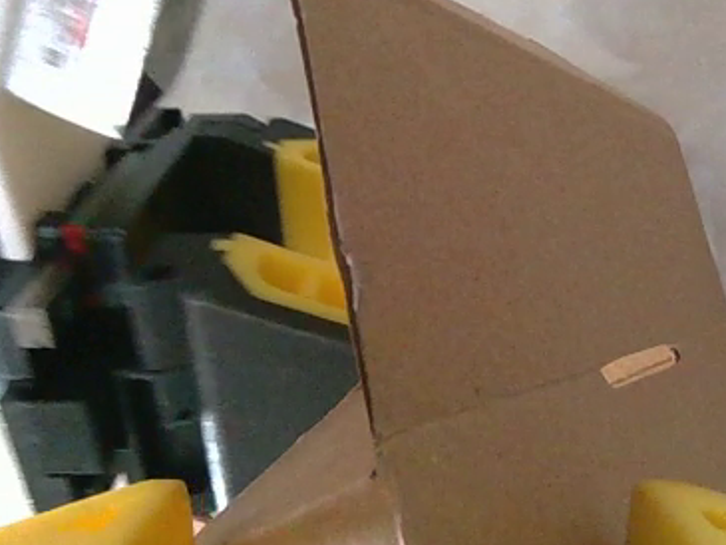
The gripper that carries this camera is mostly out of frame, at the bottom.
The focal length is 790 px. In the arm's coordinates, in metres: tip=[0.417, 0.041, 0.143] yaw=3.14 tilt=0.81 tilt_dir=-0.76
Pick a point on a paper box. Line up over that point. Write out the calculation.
Paper box: at (555, 361)
Going straight down, the gripper lands at: (413, 520)
Error right in the picture ≈ 0.010 m
Error up in the picture ≈ 0.018 m
Picture right, in the arm's axes = (cos(yaw), sin(yaw)) = (cos(3.14), sin(3.14)) = (-1.000, 0.002)
Picture up, in the arm's axes = (-sin(yaw), cos(yaw)) = (-0.002, -1.000)
Move = error right * picture right + error up * picture up = 0.010 * (-1.000, 0.002) + 0.018 * (-0.002, -1.000) = (-0.010, -0.018) m
Target = tip + move = (0.417, 0.041) + (-0.010, -0.018) = (0.407, 0.023) m
Length of the move = sqrt((-0.010)^2 + (-0.018)^2) = 0.021 m
Lined up before the move (within 0.02 m)? 0.021 >= 0.02, so no
